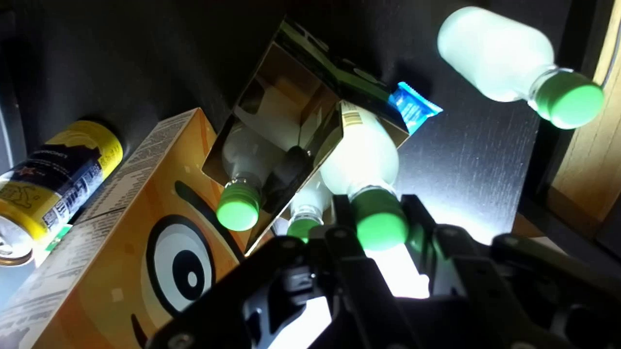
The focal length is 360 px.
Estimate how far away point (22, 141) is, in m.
0.356
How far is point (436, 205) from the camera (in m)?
0.422
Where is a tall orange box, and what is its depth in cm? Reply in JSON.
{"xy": [179, 262], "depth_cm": 24.1}
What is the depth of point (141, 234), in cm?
21.8
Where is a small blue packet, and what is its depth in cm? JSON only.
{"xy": [412, 106], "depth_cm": 33.9}
